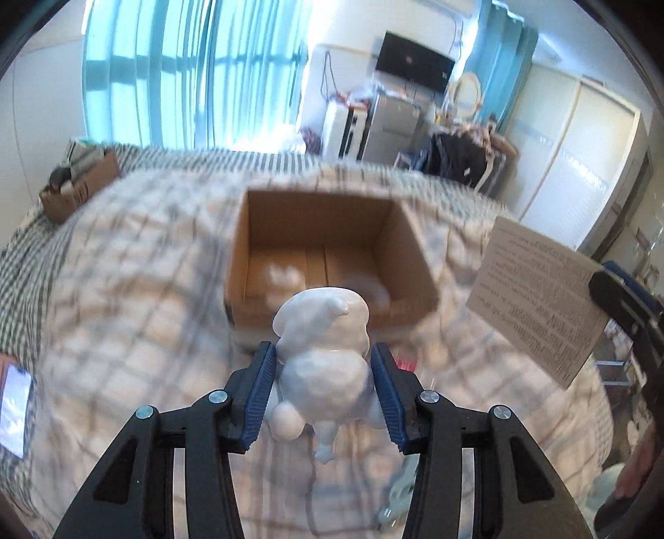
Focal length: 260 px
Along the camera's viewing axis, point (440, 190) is 25in out.
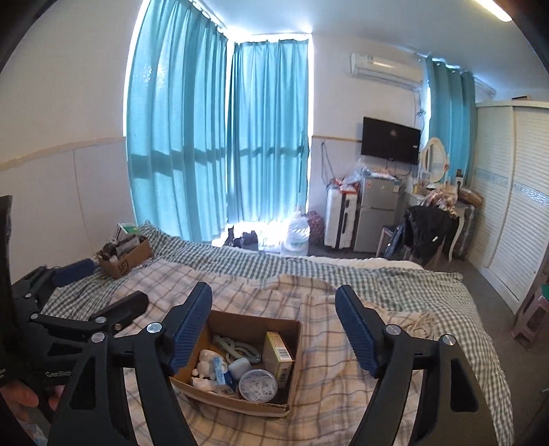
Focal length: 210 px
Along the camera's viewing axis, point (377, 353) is 2in out.
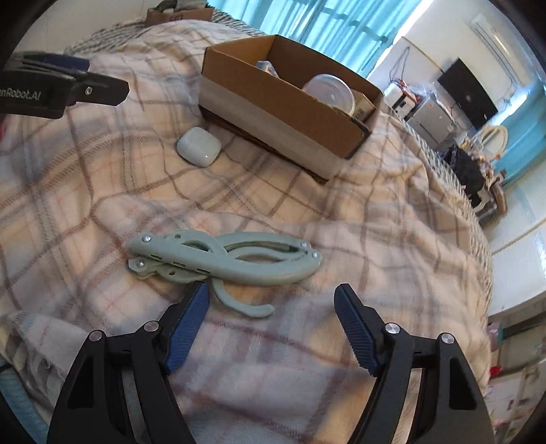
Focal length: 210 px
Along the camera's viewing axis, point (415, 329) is 4in out.
